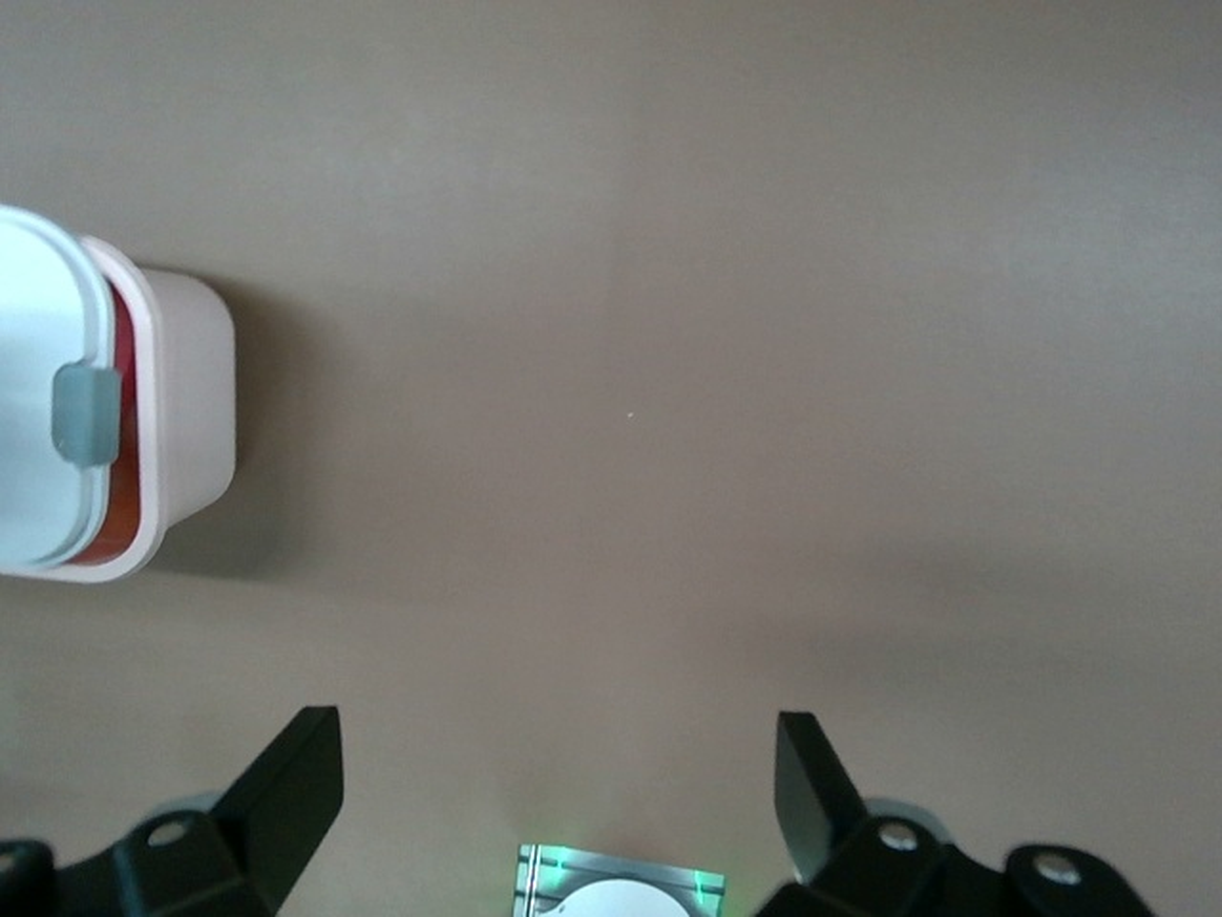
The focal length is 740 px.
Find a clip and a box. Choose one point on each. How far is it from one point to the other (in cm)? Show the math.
Clip: at (81, 417), depth ≈ 46.4 cm
Box: at (182, 421), depth ≈ 52.6 cm
Difference in the image plane ≈ 2.8 cm
Depth difference = 52.6 - 46.4 = 6.2 cm
Total distance = sqrt(difference in the image plane^2 + depth difference^2) = sqrt(2.8^2 + 6.2^2) = 6.8 cm
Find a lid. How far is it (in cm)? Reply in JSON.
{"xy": [29, 383], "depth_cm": 46.8}
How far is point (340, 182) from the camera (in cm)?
58.6
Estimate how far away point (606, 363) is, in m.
0.598
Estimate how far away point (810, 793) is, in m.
0.120
